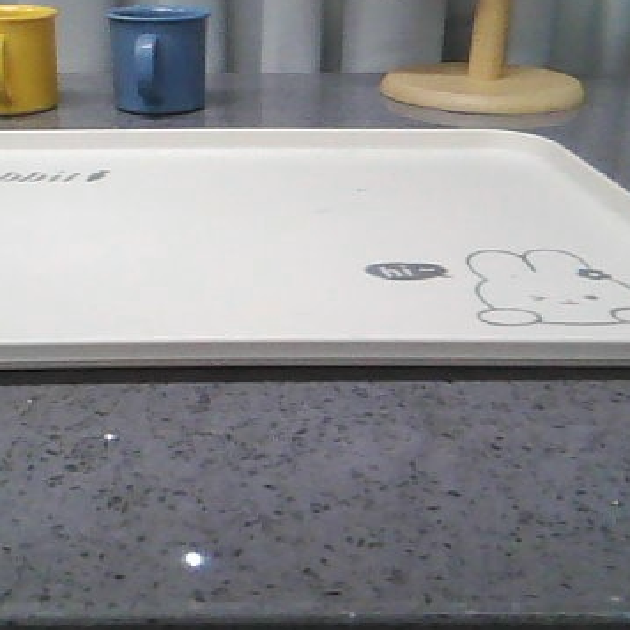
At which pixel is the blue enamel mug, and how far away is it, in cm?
(160, 52), 59.1 cm
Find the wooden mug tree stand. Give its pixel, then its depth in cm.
(487, 84), 66.7 cm
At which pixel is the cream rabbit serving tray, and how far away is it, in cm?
(620, 273), 34.6 cm
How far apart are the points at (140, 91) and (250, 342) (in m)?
0.366
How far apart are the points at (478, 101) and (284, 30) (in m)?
0.210
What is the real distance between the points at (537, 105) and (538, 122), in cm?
1.3
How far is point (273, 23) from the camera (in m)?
0.760
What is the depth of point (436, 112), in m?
0.630
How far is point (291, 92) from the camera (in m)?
0.779
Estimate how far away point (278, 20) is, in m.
0.756
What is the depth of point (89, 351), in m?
0.266
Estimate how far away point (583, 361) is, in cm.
27.0
